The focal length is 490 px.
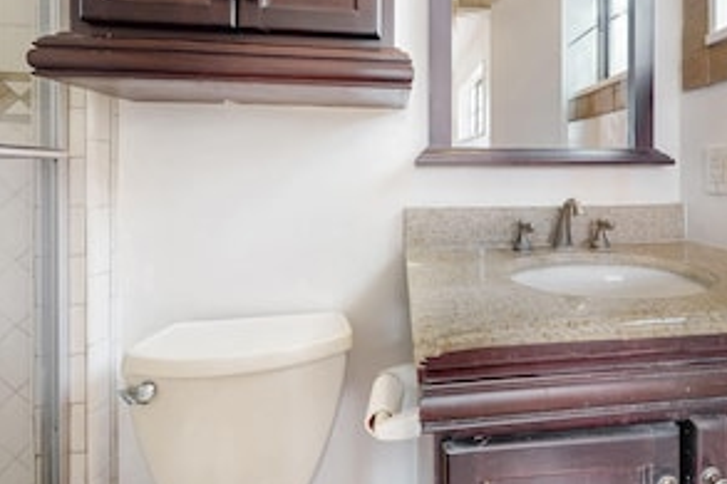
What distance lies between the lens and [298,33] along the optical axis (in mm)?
877

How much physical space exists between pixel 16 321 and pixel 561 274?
49.4 inches

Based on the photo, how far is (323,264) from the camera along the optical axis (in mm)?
1222

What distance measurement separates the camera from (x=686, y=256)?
3.79 ft

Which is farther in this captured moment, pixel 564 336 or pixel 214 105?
pixel 214 105

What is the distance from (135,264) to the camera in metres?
1.16

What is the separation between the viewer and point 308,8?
86cm

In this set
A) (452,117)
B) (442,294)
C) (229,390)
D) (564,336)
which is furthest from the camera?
(452,117)

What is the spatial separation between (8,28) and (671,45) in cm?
167

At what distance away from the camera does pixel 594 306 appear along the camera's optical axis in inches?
29.1

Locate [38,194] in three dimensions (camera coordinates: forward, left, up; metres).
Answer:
(1.08, 0.76, 0.12)

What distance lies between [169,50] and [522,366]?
0.76 meters

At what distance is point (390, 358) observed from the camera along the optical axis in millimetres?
1296

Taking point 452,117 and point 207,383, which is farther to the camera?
point 452,117

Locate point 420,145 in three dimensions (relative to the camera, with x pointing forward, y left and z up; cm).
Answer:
(122, -13, 26)

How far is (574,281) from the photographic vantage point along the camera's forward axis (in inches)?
44.9

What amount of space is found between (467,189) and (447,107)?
212mm

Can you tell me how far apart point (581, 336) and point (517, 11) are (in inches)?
35.3

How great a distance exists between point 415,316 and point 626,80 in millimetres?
1006

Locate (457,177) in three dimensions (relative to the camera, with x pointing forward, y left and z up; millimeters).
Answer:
(1245, -226, 182)

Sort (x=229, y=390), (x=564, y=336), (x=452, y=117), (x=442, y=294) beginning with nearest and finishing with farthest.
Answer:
(x=564, y=336)
(x=442, y=294)
(x=229, y=390)
(x=452, y=117)

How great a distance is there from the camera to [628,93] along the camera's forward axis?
1.30 metres

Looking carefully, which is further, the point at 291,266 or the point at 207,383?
the point at 291,266
